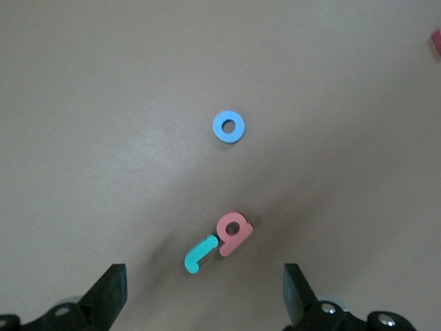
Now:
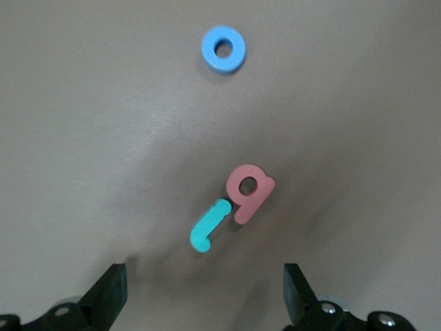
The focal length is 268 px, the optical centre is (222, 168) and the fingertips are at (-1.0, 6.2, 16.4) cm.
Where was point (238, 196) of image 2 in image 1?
[224, 235]
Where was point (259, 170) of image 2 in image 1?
[242, 218]
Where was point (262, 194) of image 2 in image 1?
[242, 236]
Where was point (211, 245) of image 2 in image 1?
[199, 268]
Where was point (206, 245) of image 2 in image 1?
[195, 268]
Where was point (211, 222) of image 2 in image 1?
[201, 251]
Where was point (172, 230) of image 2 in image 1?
[171, 254]
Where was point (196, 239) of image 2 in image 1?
[188, 263]
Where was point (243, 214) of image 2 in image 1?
[226, 249]
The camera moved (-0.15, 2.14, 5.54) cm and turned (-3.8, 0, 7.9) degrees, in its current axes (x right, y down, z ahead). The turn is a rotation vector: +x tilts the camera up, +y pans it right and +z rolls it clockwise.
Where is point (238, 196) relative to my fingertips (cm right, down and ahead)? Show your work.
Match in image 1: (224, 235)
Lens distortion: small
With the camera's turn undone = (224, 235) rotated by (3.8, 0, -7.9) degrees = (232, 216)
Shift in y = 216 - 196 = 20 px
Pixels from centre = 216 - 168 = 48 px
Depth = (focal length * move down - pixels from centre * move ahead) / shift = (268 * 2.14 - 48 * 5.54) / 20 = (573.52 - 265.92) / 20 = 307.6 / 20 = 15.4 cm
Right of the camera = (x - centre x) * depth / focal length = (238 - 222) * 15.4 / 268 = 0.9 cm
Down from the camera = (y - centre y) * depth / focal length = (196 - 168) * 15.4 / 268 = 1.6 cm
From the fingertips = (right, down, depth) - fingertips = (0.9, 1.6, 15.4) - (-1.0, 6.2, 16.4) = (1.9, -4.6, -1.0) cm
Between the fingers? no
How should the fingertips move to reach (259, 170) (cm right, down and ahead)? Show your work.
Match in image 1: (242, 218)
Lens distortion: small
With the camera's turn undone = (242, 218) rotated by (3.8, 0, -7.9) degrees = (247, 197)
Shift in y = 197 - 170 = 27 px
Pixels from centre = 197 - 168 = 29 px
Depth = (focal length * move down - pixels from centre * move ahead) / shift = (268 * 2.14 - 29 * 5.54) / 27 = (573.52 - 160.66) / 27 = 412.86 / 27 = 15.3 cm
Right of the camera = (x - centre x) * depth / focal length = (259 - 222) * 15.3 / 268 = 2.1 cm
Down from the camera = (y - centre y) * depth / focal length = (170 - 168) * 15.3 / 268 = 0.1 cm
From the fingertips = (right, down, depth) - fingertips = (2.1, 0.1, 15.3) - (-1.0, 6.2, 16.4) = (3.1, -6.1, -1.1) cm
Between the fingers? no
